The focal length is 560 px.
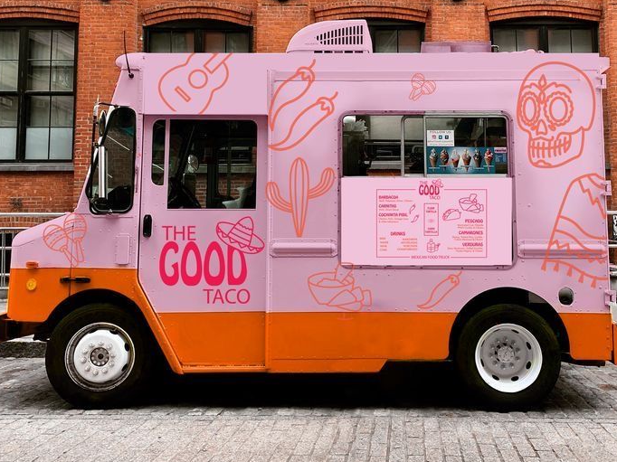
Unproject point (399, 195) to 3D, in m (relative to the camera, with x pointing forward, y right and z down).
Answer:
(4.98, 0.81, -0.32)

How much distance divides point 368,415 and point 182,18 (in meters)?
10.1

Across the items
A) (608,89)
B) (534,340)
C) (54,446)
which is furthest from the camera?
(608,89)

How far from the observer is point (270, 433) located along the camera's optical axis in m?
4.42

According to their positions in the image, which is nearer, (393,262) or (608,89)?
(393,262)

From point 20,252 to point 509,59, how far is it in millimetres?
4799

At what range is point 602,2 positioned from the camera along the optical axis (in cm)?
1197

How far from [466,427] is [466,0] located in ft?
32.8

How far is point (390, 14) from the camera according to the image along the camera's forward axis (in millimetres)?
12072

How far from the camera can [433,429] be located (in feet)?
14.9

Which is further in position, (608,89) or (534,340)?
(608,89)

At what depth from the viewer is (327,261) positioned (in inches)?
198

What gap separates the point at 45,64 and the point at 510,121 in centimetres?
1108

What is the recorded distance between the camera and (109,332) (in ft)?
16.5

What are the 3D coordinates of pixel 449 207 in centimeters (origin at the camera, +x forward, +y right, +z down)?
(497, 126, -21)

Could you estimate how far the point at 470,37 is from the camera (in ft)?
38.8

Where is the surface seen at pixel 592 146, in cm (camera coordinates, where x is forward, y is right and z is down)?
(501, 255, -76)

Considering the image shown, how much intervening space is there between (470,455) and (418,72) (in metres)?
3.23

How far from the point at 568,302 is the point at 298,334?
2430 mm

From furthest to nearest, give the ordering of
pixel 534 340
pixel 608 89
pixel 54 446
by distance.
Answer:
1. pixel 608 89
2. pixel 534 340
3. pixel 54 446

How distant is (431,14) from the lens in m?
11.9

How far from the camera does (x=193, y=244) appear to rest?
5066 mm

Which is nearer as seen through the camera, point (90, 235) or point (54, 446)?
point (54, 446)
